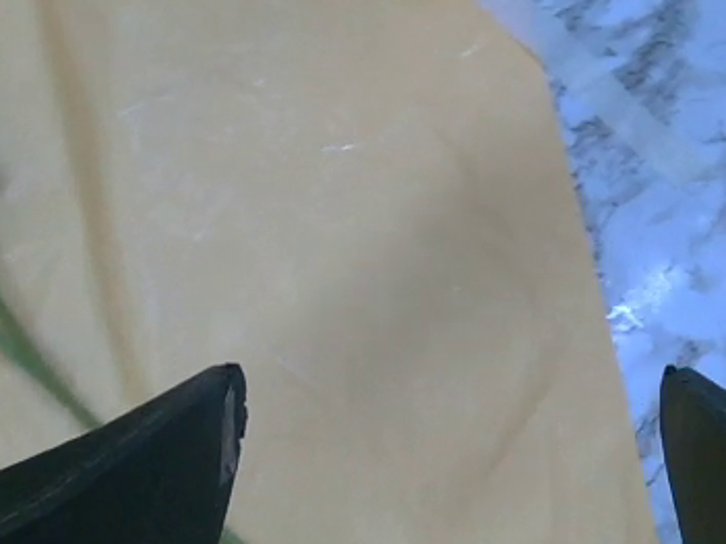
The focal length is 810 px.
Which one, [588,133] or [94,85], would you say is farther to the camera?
[588,133]

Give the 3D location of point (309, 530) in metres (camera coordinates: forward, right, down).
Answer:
(0.407, -0.026, 0.128)

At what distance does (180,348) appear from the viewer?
1.334ft

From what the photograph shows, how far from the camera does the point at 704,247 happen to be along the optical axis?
1.481 ft

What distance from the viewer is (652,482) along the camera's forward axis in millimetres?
434

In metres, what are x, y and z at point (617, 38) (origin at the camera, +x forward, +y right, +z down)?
(0.456, 0.148, -0.136)

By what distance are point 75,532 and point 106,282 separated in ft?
1.06

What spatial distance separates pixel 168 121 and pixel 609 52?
24.5 cm

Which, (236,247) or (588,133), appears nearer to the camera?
(236,247)

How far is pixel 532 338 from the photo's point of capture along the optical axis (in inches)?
16.99

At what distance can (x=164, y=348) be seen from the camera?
1.331 feet

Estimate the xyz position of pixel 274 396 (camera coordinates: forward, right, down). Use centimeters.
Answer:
(41.1, -4.3, 6.2)

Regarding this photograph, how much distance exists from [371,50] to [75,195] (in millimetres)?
163

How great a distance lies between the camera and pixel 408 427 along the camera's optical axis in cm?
41.8

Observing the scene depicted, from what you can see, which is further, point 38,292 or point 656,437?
point 656,437

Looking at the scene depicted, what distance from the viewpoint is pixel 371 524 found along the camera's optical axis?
412 millimetres

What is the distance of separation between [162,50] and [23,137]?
0.251ft

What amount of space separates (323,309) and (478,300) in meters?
0.08

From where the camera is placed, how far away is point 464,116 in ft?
1.44

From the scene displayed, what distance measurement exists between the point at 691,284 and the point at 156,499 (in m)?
0.40

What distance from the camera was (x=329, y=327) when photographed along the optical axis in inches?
16.43
